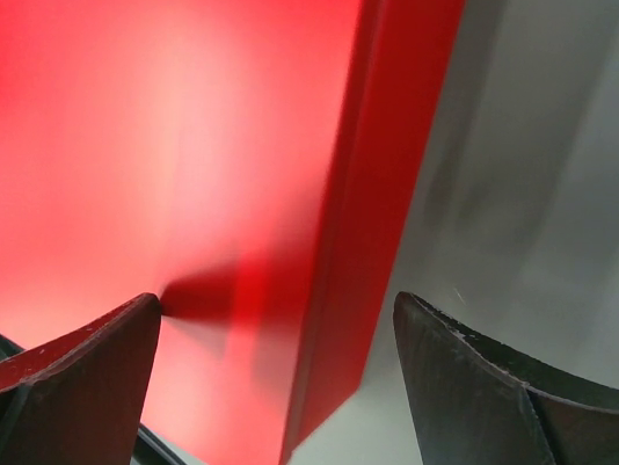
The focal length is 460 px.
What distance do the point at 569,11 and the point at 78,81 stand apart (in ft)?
0.485

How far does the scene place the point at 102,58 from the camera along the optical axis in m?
0.132

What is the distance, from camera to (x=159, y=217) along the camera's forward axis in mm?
135

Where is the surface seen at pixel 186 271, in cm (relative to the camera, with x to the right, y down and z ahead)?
(-3.7, 1.2, 13.5)

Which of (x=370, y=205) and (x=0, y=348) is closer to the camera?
(x=370, y=205)

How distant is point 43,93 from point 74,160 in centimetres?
2.6

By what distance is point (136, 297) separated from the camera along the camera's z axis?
0.137 meters

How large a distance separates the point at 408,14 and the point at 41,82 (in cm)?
12.0

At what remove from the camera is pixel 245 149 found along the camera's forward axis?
0.115 m

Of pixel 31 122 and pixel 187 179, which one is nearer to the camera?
pixel 187 179

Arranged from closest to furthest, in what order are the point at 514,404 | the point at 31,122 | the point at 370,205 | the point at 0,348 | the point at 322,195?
1. the point at 514,404
2. the point at 322,195
3. the point at 370,205
4. the point at 31,122
5. the point at 0,348

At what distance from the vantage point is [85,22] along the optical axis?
0.433ft

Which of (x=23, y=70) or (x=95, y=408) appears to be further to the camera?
(x=23, y=70)

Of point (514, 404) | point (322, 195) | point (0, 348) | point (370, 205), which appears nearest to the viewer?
point (514, 404)

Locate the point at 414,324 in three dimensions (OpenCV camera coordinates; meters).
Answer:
(0.030, 0.026, 0.130)

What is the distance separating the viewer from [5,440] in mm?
63

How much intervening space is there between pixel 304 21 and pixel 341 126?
25 millimetres

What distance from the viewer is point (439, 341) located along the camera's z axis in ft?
0.357

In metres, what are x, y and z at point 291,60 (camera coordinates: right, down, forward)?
(-0.004, -0.039, 0.105)

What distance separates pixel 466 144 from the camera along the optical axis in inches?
6.12

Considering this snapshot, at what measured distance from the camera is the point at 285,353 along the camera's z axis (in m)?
0.125

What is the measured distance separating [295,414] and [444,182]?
0.093 metres

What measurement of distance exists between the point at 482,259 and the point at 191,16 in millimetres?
119
